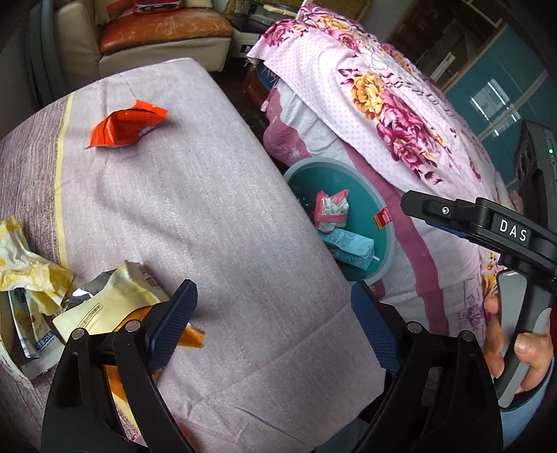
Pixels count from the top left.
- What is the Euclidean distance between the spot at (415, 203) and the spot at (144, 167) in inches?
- My estimate is 9.9 inches.
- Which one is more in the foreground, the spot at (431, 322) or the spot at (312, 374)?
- The spot at (312, 374), by the look of it.
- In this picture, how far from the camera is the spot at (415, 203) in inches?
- Roughly 5.1 inches.
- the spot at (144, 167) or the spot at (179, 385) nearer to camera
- The spot at (179, 385) is closest.
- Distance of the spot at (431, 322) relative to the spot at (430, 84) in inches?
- Straight line: 57.1 inches.
